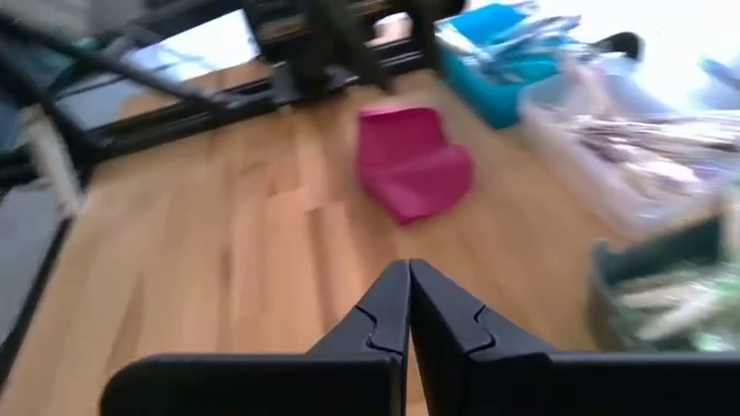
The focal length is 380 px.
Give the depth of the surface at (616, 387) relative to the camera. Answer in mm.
35
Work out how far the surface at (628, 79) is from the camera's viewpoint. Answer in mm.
400
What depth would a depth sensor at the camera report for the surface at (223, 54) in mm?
730
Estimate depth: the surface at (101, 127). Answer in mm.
579
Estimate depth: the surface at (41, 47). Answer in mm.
445
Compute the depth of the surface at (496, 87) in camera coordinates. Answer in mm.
414
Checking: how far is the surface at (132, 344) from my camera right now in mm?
363
